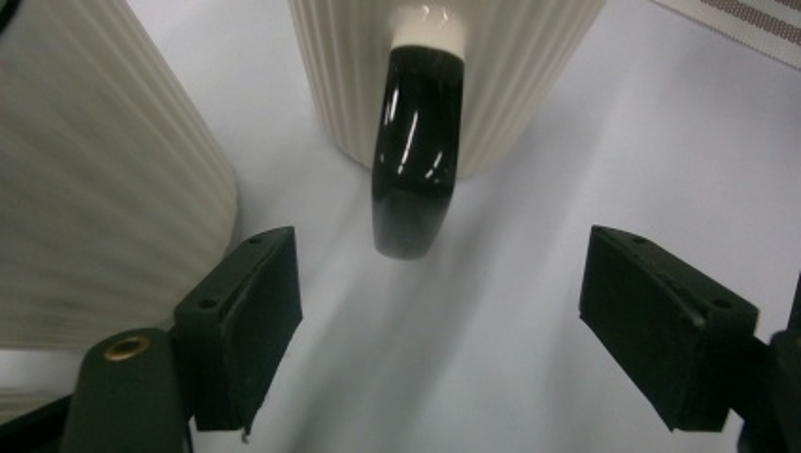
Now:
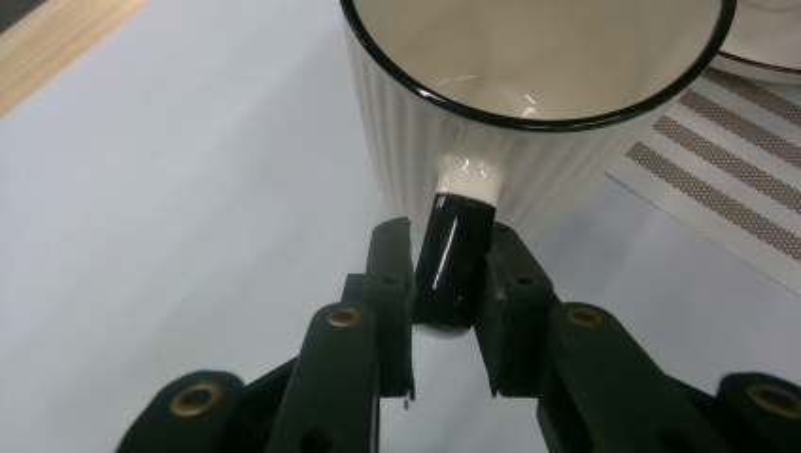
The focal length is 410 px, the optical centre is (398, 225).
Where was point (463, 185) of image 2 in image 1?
moved
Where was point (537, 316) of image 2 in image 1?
on the gripper
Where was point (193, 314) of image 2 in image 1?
out of view
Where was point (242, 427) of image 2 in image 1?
on the gripper
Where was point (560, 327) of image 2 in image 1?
on the gripper
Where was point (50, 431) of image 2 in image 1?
out of view
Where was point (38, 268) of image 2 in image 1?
out of view
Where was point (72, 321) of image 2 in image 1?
out of view
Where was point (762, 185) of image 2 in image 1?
out of view
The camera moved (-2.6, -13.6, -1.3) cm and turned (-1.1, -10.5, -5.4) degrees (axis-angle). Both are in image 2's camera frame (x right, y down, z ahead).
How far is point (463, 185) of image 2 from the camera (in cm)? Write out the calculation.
Match in image 1: it moved, so can't triangulate
Depth by eye ~ 7.8 cm
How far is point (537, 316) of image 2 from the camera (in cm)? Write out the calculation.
Match in image 1: it moves with the camera, so can't triangulate
Depth by eye ~ 7.2 cm
